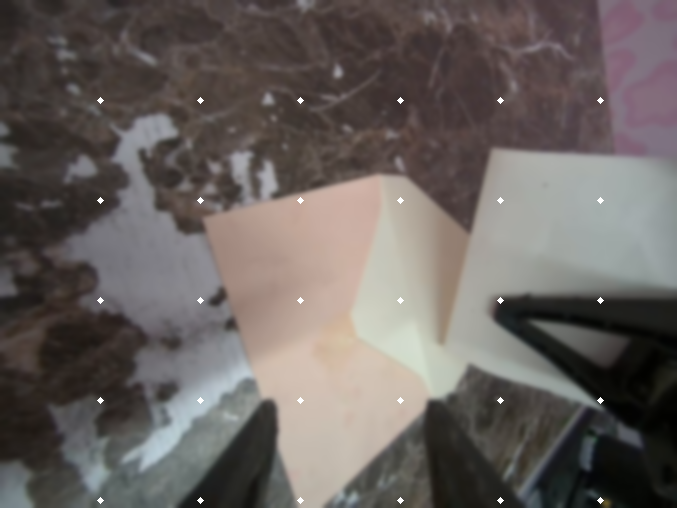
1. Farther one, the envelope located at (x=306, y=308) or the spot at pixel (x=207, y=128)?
the envelope located at (x=306, y=308)
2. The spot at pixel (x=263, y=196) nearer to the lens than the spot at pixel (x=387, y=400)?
yes
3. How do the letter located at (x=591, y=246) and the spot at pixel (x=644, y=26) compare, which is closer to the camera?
the letter located at (x=591, y=246)
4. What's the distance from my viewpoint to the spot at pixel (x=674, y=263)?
11.1 centimeters
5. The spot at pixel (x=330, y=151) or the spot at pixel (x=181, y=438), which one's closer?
the spot at pixel (x=181, y=438)
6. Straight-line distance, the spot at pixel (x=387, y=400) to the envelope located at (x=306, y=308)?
8.5 centimeters
